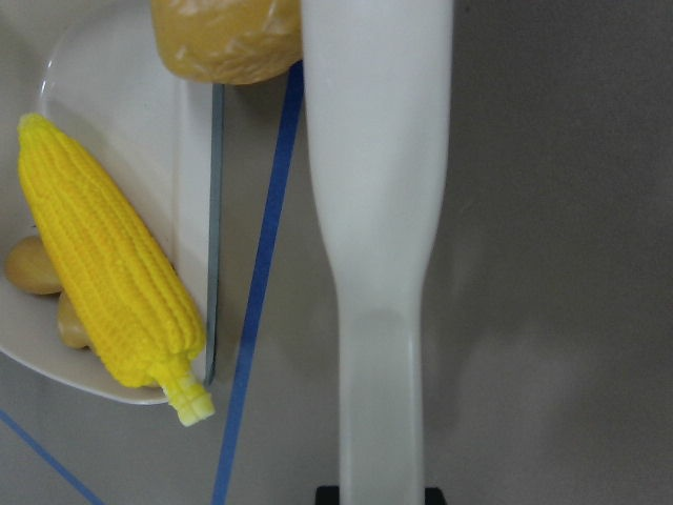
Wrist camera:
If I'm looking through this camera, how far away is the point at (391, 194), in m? 0.112 m
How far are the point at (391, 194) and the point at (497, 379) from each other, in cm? 12.1 cm
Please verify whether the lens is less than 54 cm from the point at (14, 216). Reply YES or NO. YES
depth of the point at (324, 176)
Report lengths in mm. 117 mm
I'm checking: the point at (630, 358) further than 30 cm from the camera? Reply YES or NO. NO
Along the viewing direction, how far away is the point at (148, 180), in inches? 10.9 in
